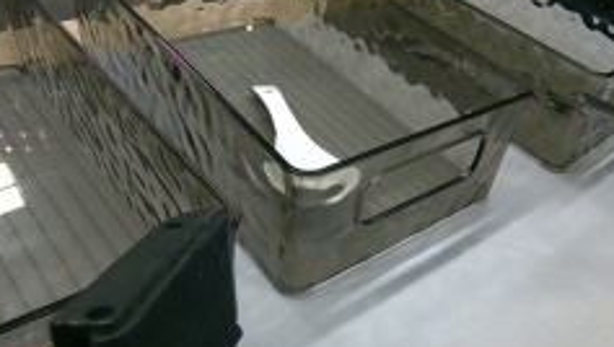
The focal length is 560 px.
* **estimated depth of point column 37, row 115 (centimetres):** 35.3
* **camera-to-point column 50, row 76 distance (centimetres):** 33.7
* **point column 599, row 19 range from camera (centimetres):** 44.0
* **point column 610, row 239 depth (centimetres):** 31.2
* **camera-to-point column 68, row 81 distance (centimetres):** 30.7
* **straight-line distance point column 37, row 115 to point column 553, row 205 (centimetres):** 31.1
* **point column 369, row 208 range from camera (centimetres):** 31.4
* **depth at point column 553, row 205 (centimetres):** 33.2
